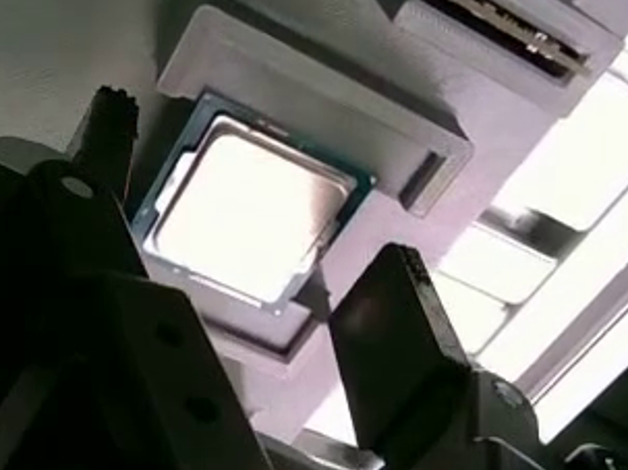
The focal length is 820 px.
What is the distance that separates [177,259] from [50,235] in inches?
2.50

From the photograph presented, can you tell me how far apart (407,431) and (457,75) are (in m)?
0.070

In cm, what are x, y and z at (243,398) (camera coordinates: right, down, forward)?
(-1.7, 4.0, 19.9)

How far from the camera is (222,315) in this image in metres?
0.174

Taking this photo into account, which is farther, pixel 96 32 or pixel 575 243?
pixel 575 243

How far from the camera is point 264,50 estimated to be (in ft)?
0.467

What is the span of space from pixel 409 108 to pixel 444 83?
0.47 inches

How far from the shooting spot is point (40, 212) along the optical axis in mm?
101

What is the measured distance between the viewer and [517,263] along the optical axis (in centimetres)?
19.7

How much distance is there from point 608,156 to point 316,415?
0.093 metres

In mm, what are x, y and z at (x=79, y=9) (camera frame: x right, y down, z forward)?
(-42, -41, 145)

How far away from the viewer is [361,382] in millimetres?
144

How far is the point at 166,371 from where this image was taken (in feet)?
0.263

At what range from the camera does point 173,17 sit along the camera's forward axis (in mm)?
148

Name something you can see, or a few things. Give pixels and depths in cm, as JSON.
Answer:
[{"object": "cpu", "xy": [247, 208], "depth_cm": 15.6}]

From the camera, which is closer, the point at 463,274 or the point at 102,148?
the point at 102,148

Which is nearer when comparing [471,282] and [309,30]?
[309,30]

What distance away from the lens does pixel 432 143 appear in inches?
6.15
